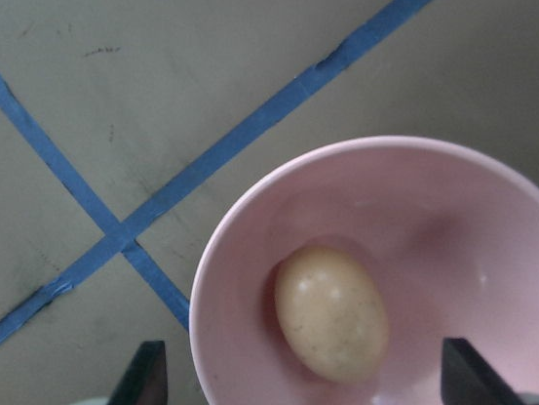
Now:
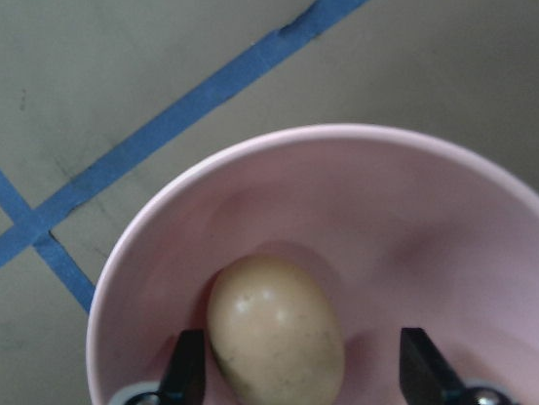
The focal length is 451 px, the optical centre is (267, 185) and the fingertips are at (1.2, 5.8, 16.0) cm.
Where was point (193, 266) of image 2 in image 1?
[259, 259]
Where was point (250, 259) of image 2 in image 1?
[305, 249]
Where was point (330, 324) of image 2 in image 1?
[376, 295]
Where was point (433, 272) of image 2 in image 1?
[453, 251]
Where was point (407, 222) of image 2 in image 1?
[428, 211]
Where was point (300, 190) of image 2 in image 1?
[341, 192]
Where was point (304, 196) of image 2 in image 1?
[344, 196]
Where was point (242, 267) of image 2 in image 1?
[301, 255]
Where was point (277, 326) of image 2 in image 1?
[335, 298]
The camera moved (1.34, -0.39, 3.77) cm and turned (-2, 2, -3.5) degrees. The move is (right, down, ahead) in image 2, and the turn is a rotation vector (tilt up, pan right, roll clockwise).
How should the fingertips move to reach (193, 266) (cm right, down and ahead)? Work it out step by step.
In image 1: (259, 259)
Lens distortion: small
Without the rotation = (259, 259) rotated by (2, -2, 3.5) degrees = (239, 242)
Parallax in x = 239 - 193 = 46 px
Pixels from centre = 239 - 267 = -28 px
Depth = (focal length * move right - pixels from centre * move ahead) / parallax = (451 * 1.34 - (-28) * 3.77) / 46 = (604.34 - (-105.56)) / 46 = 709.9 / 46 = 15.4 cm
Right of the camera = (x - centre x) * depth / focal length = (193 - 267) * 15.4 / 451 = -2.5 cm
Down from the camera = (y - centre y) * depth / focal length = (266 - 185) * 15.4 / 451 = 2.8 cm
Offset = (right, down, depth) - fingertips = (-2.5, 2.8, 15.4) - (1.2, 5.8, 16.0) = (-3.7, -3.0, -0.6) cm
Between the fingers? no
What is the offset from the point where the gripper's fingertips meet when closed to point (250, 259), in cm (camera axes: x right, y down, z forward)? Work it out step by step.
In image 1: (305, 249)
Lens distortion: small
Without the rotation = (305, 249) rotated by (2, -2, 3.5) degrees = (286, 235)
Parallax in x = 286 - 250 = 36 px
Pixels from centre = 286 - 267 = 19 px
Depth = (focal length * move right - pixels from centre * move ahead) / parallax = (451 * 1.34 - 19 * 3.77) / 36 = (604.34 - 71.63) / 36 = 532.71 / 36 = 14.8 cm
Right of the camera = (x - centre x) * depth / focal length = (250 - 267) * 14.8 / 451 = -0.6 cm
Down from the camera = (y - centre y) * depth / focal length = (259 - 185) * 14.8 / 451 = 2.4 cm
Offset = (right, down, depth) - fingertips = (-0.6, 2.4, 14.8) - (1.2, 5.8, 16.0) = (-1.8, -3.4, -1.2) cm
Between the fingers? no
